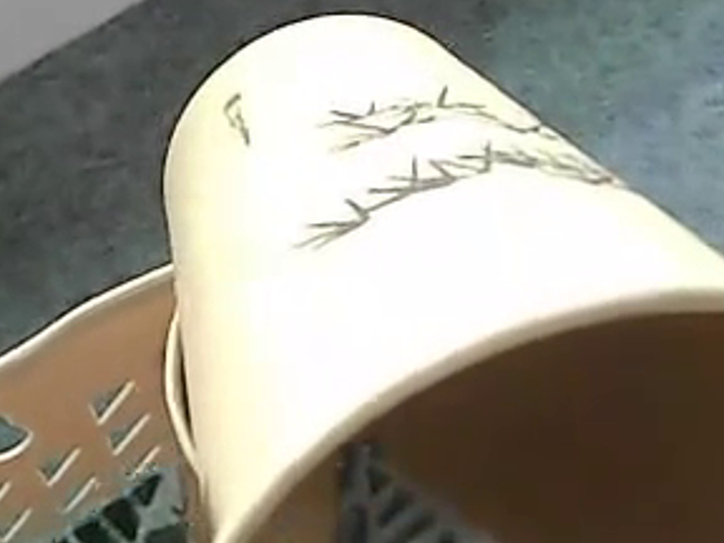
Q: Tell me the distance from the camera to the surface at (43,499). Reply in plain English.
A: Somewhere near 9.1in.
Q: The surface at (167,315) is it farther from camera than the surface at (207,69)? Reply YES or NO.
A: NO
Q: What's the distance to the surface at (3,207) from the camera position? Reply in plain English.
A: 16.2in or so.
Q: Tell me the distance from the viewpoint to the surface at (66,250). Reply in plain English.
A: Looks like 15.8in.
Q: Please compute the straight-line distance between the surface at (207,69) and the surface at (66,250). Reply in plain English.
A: 3.8in
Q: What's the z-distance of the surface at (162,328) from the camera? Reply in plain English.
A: Looks like 8.4in.
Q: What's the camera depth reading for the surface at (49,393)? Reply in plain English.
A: Around 8.2in.
